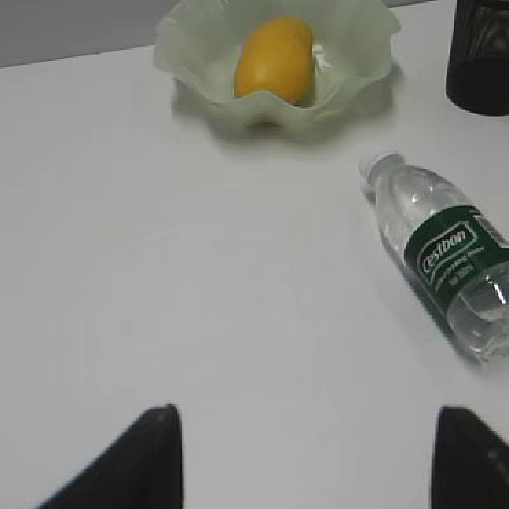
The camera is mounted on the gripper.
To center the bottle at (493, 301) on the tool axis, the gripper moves 113 mm to the right and 82 mm down.
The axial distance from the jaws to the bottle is 260 mm.
